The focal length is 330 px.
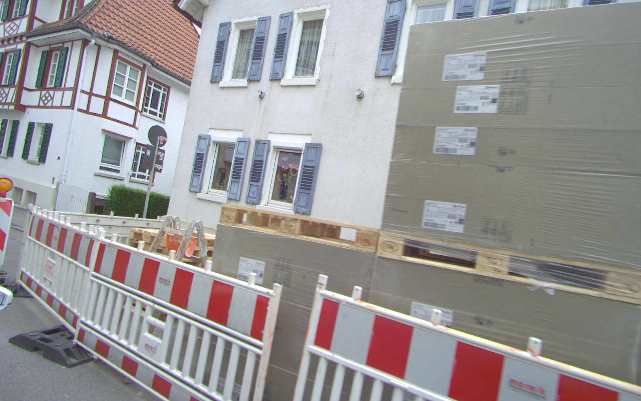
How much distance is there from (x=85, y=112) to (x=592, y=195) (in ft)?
53.1

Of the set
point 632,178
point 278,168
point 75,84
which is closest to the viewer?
point 632,178

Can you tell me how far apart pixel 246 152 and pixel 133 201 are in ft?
22.8

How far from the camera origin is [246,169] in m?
8.19

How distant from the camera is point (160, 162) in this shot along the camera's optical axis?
6.68 meters

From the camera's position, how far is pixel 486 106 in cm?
175

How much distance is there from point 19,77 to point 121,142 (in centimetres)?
509

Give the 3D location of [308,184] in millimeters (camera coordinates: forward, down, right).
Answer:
(7259, -523, -285)

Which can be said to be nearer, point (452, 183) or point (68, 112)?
point (452, 183)

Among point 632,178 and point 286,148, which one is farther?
point 286,148

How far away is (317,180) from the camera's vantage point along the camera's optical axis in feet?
23.7

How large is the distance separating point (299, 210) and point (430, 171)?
5563mm

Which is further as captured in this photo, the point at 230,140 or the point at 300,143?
the point at 230,140

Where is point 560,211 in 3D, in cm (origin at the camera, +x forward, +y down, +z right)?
(159, 1, 115)

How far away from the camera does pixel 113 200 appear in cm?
1209

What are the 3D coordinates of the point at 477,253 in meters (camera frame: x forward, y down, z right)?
(1.74, 0.23, 0.82)

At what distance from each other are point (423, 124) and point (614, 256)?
108 centimetres

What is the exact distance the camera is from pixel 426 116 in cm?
187

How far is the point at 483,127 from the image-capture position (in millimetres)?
1746

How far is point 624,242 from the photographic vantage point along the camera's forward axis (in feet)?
4.85

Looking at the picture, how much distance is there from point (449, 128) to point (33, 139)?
17.6m

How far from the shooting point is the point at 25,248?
288 inches

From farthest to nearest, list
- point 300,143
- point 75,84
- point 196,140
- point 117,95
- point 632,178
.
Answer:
1. point 117,95
2. point 75,84
3. point 196,140
4. point 300,143
5. point 632,178
